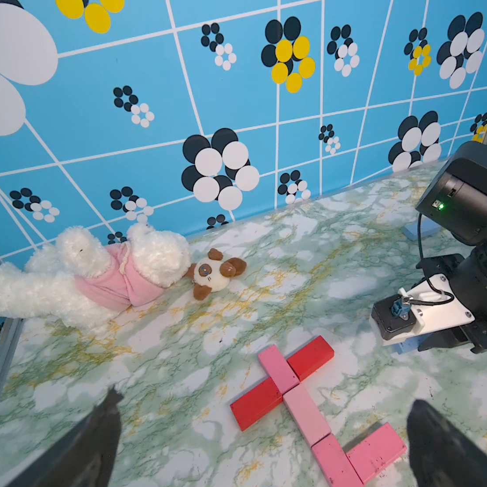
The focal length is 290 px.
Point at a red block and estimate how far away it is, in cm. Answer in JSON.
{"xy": [263, 398], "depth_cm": 37.2}
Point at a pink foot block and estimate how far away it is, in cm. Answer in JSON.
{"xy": [383, 447], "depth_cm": 32.2}
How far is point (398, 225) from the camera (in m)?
0.595
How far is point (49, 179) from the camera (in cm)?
51.9
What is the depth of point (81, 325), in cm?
44.8
